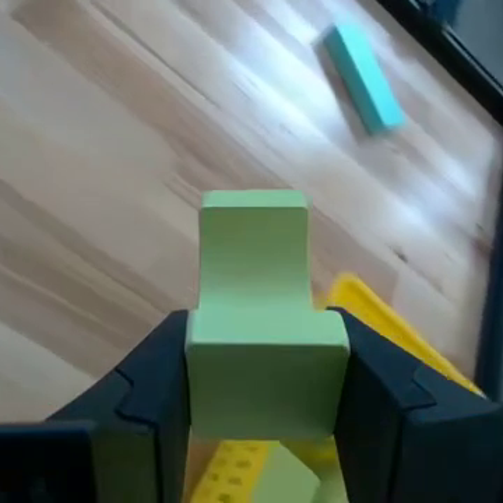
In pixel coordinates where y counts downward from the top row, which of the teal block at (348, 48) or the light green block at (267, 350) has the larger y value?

the light green block

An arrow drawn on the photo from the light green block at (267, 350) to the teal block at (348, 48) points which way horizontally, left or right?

right

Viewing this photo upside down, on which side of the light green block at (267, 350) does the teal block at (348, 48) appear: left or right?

left

